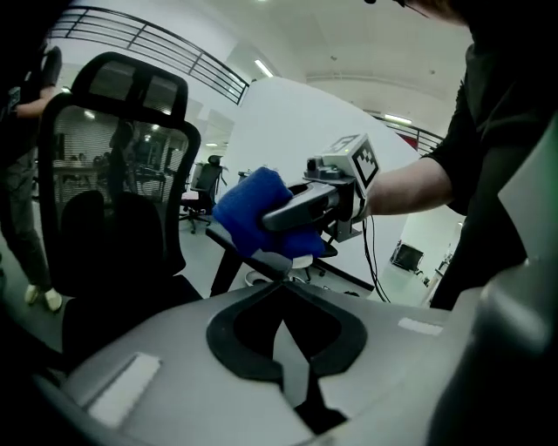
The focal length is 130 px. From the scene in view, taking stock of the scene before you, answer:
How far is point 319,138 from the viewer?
73.01 inches

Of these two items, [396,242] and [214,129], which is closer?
[396,242]

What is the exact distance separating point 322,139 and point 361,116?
74.1 centimetres

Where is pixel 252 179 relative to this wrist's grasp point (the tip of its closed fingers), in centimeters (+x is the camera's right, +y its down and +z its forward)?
(-3.9, -9.7, 3.1)

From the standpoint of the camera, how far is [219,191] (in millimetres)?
2729

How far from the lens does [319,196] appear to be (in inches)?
5.95

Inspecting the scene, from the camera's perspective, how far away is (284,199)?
0.157 meters

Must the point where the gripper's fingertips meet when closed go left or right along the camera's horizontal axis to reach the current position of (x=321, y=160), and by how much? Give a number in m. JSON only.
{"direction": "right", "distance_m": 0.055}

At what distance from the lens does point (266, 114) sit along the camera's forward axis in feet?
7.563

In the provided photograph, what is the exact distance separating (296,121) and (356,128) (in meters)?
1.012

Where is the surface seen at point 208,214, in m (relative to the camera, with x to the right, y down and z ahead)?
(-1.454, -0.088, 2.473)

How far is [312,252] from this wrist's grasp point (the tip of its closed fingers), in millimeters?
70

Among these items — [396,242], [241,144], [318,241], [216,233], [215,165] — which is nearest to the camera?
[318,241]

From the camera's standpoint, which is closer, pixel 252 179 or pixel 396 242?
pixel 252 179

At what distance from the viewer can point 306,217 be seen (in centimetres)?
15.4

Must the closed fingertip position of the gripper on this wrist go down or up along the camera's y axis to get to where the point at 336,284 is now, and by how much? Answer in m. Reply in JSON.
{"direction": "down", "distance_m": 0.853}

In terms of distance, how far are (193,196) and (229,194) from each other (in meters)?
2.013

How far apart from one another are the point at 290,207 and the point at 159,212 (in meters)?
0.438

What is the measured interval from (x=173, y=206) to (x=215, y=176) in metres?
1.819

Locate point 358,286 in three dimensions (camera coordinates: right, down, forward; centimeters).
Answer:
(117.9, 101.8, 169.6)

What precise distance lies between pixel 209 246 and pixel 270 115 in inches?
104.69

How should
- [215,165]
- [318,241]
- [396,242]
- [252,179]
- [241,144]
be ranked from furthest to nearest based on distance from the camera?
[241,144], [215,165], [396,242], [318,241], [252,179]

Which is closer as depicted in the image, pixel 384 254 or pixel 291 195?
pixel 291 195

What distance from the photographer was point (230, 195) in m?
0.137

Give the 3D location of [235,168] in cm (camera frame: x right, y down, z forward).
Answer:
(-97.7, -110.5, 268.7)

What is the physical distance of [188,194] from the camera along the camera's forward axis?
167.8cm

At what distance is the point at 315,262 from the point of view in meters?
2.001
